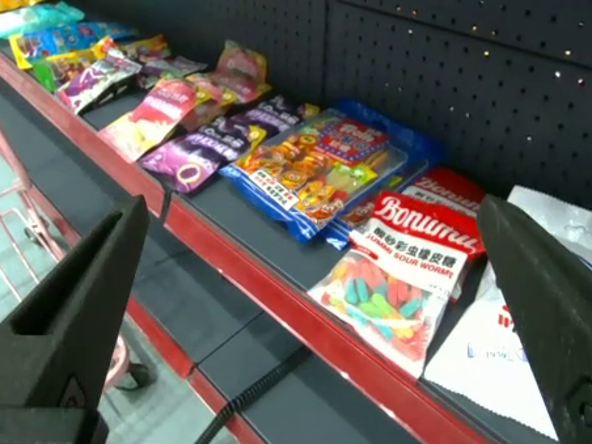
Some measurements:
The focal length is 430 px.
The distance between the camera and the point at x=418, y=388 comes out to 0.367 metres.
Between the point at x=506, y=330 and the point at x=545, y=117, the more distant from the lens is the point at x=545, y=117.
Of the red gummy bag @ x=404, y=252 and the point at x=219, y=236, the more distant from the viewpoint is the point at x=219, y=236.
